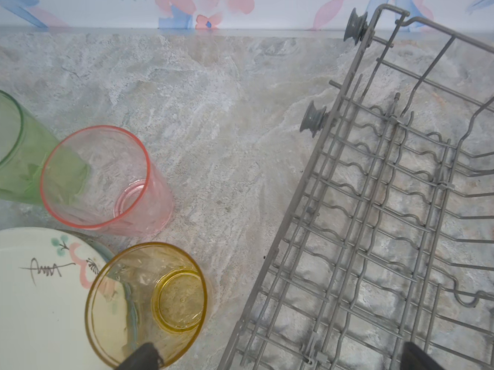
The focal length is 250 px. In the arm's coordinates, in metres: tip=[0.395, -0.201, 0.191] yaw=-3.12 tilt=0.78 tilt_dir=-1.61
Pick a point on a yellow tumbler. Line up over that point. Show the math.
Yellow tumbler: pixel (148, 305)
Spot straight below the gripper: (266, 321)
Offset right in the image ≈ -0.118 m
Offset up in the image ≈ 0.017 m
Image right, in the arm's axes = (cos(yaw), sin(yaw)) = (cos(-3.12), sin(-3.12)) = (-1.000, -0.022)
Image up, in the arm's axes = (-sin(yaw), cos(yaw)) = (0.022, -1.000)
Move = offset right * image right + offset up * image up = -0.118 * (-1.000, -0.022) + 0.017 * (0.022, -1.000) = (0.118, -0.014) m
New position = tip + move = (0.395, -0.201) + (0.118, -0.014) = (0.513, -0.215) m
Distance to move = sqrt(0.118^2 + (-0.014)^2) = 0.119 m
Lined up already (within 0.02 m)? 0.119 >= 0.02, so no
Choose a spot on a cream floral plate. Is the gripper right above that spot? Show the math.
Cream floral plate: pixel (6, 312)
Spot straight below the gripper: (266, 321)
Offset right in the image ≈ -0.235 m
Offset up in the image ≈ 0.011 m
Image right, in the arm's axes = (cos(yaw), sin(yaw)) = (cos(-3.12), sin(-3.12)) = (-1.000, -0.022)
Image up, in the arm's axes = (-sin(yaw), cos(yaw)) = (0.022, -1.000)
Move = offset right * image right + offset up * image up = -0.235 * (-1.000, -0.022) + 0.011 * (0.022, -1.000) = (0.235, -0.006) m
New position = tip + move = (0.395, -0.201) + (0.235, -0.006) = (0.630, -0.207) m
Distance to move = sqrt(0.235^2 + (-0.006)^2) = 0.235 m
Lined up (within 0.02 m)? 0.235 >= 0.02, so no
